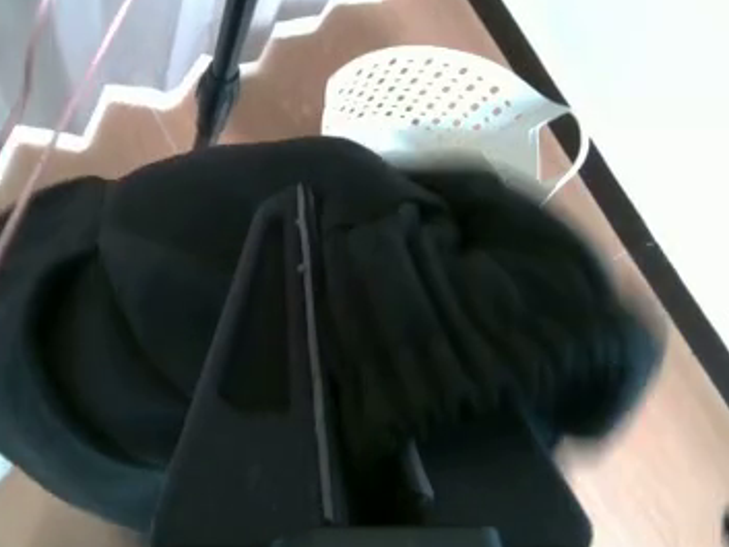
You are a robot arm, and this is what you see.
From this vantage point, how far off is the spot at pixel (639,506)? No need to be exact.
Approximately 151 cm.
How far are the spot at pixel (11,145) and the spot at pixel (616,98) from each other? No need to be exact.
Approximately 126 cm.
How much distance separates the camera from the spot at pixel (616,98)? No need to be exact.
Approximately 150 cm.
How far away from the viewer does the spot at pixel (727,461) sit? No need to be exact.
Approximately 161 cm.
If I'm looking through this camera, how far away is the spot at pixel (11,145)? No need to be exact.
Approximately 124 cm.
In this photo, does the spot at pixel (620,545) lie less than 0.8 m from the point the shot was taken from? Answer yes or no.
No.
